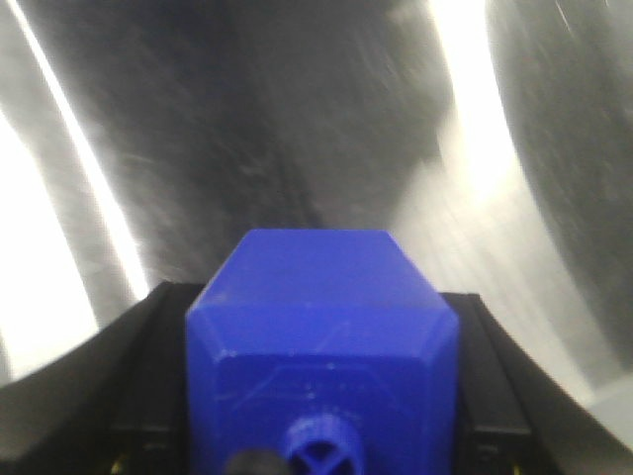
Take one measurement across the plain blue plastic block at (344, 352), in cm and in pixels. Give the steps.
Actual span: about 4.1 cm
Edges: (188, 352), (456, 352)
Span in pixels = 456 - 188 = 268 px
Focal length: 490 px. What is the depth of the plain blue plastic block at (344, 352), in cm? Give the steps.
Distance = focal length * actual span / span in pixels = 490 * 4.1 / 268 = 7.5 cm
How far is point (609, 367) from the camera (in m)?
0.253
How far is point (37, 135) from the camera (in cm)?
27.4
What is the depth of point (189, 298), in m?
0.101
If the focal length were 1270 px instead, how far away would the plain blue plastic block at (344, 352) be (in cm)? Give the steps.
Distance = focal length * actual span / span in pixels = 1270 * 4.1 / 268 = 19.4 cm
